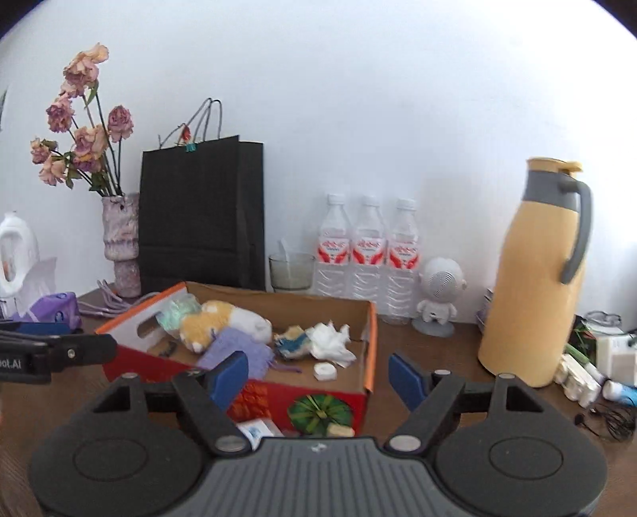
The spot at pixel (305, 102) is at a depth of 19.4 inches.
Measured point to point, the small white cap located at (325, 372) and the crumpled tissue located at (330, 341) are 2.1 inches apart.
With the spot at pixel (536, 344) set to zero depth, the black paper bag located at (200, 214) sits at 6.8 inches.
